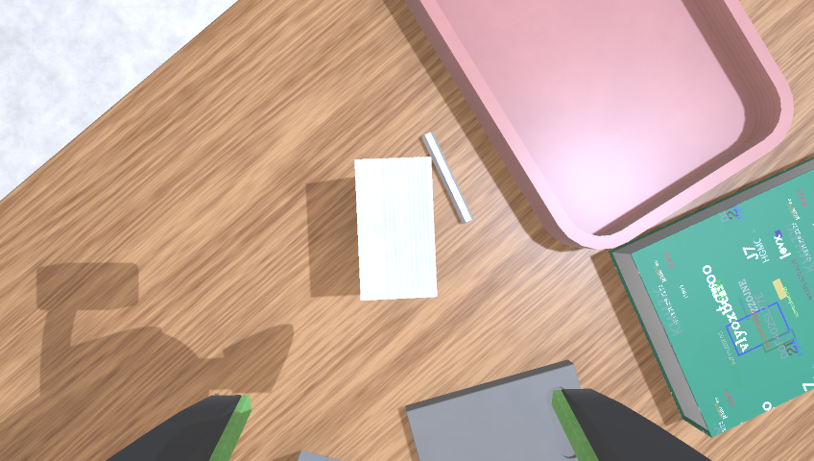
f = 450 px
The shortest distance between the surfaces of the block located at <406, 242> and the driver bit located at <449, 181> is 0.01m.
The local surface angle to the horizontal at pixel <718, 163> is 85 deg.
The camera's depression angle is 88 deg.
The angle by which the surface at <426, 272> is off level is 0 deg.
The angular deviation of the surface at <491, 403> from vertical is 90 deg.
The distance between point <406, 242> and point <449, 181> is 0.09m.
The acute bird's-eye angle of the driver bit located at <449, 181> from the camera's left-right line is 65 deg.
